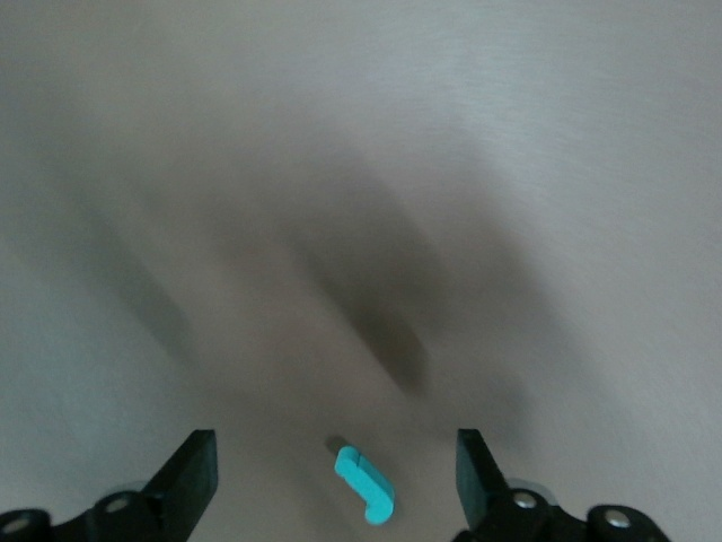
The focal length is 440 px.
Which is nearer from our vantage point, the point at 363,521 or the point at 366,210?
the point at 366,210

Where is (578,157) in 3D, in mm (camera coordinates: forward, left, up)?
(146, -72, 40)

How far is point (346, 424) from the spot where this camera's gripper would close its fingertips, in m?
0.02

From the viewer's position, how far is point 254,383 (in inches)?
7.24

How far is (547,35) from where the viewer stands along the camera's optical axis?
5.46 inches

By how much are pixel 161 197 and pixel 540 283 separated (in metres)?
0.15

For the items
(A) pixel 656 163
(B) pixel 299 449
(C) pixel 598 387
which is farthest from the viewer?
(B) pixel 299 449

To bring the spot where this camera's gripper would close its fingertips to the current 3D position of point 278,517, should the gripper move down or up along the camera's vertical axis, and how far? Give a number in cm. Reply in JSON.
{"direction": "down", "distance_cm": 4.9}

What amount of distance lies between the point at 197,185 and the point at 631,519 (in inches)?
6.55

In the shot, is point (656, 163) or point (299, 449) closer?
point (656, 163)

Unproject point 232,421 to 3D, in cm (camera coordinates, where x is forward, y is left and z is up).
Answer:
(19.0, 5.7, -6.4)

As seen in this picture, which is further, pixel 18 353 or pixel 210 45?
pixel 18 353

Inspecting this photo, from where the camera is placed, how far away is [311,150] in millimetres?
157

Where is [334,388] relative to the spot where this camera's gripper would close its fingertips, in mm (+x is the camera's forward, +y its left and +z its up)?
(15, 2, 16)

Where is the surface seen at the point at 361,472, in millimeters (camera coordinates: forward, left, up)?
(180, 1, -81)

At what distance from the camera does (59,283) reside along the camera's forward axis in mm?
185

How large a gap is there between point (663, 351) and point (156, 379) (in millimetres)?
204

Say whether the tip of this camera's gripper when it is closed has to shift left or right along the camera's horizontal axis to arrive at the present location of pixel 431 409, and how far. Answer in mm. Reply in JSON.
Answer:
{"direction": "right", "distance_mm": 37}

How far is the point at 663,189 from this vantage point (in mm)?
145

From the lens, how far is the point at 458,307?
164 mm

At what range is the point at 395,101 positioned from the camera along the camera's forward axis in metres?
0.15

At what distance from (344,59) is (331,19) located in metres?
0.01

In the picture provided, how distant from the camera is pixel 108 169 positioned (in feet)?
0.56

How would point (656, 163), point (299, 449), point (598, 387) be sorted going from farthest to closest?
point (299, 449) → point (598, 387) → point (656, 163)

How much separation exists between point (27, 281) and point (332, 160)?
0.14 metres

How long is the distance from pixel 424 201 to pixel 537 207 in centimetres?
3.9

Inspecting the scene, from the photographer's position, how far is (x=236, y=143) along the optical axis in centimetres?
16.0
